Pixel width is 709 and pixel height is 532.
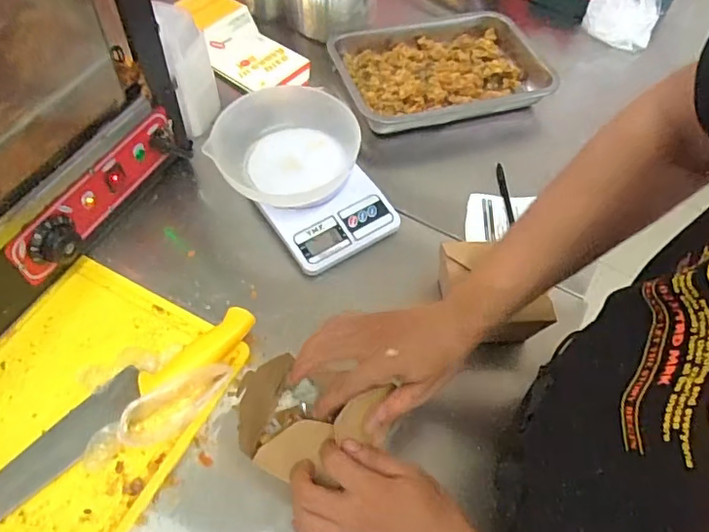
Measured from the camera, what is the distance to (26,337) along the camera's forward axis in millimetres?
561

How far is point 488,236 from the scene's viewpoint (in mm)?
700

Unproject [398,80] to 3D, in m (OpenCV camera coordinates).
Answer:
(0.065, -0.274, 0.806)

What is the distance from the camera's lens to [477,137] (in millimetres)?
821

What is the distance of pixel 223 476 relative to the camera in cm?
51.4

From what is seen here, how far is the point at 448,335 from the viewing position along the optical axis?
45.7 centimetres

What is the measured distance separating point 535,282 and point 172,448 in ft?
1.188

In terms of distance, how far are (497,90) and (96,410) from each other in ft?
2.291

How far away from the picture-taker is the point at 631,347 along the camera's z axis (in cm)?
53.8

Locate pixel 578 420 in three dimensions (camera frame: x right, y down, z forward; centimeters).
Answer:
(22.5, 15.5, 54.8)

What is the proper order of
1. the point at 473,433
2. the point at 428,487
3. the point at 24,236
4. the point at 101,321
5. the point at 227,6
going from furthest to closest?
the point at 227,6
the point at 473,433
the point at 101,321
the point at 24,236
the point at 428,487

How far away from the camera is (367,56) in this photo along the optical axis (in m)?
0.815

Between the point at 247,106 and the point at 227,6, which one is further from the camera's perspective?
the point at 227,6

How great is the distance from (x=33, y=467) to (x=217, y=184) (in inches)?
14.53

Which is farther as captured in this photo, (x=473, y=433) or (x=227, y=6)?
(x=227, y=6)

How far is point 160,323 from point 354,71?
46.4cm

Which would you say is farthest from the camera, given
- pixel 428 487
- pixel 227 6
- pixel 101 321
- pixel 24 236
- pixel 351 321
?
pixel 227 6

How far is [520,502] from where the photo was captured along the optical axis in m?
0.540

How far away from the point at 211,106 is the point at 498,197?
0.397 metres

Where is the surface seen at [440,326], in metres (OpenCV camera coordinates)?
(0.073, 0.052, 0.464)

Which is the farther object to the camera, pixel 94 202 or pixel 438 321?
pixel 94 202

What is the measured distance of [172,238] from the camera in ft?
2.220

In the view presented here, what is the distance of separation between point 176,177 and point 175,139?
4.9 centimetres
